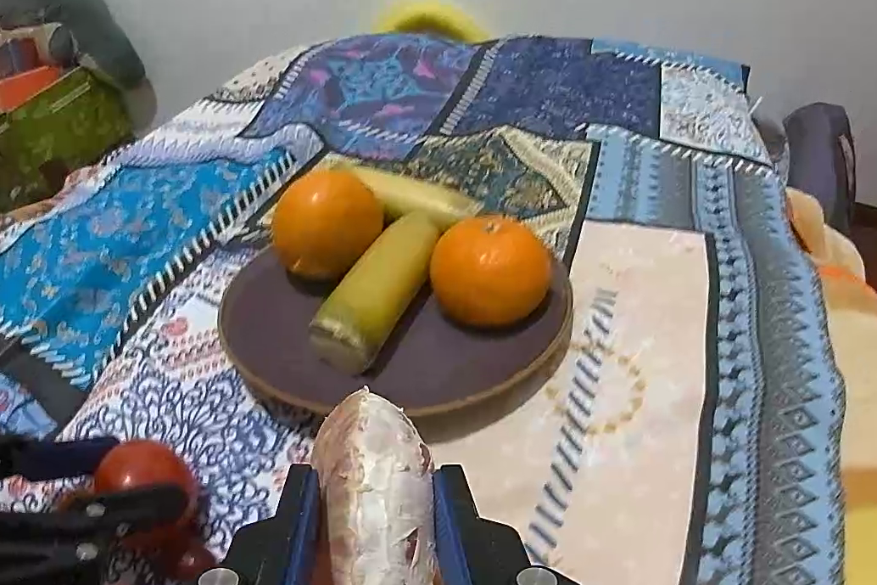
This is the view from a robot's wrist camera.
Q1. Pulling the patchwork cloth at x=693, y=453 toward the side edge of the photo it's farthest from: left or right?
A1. Left.

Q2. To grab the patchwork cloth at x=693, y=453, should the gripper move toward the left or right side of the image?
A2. Right.

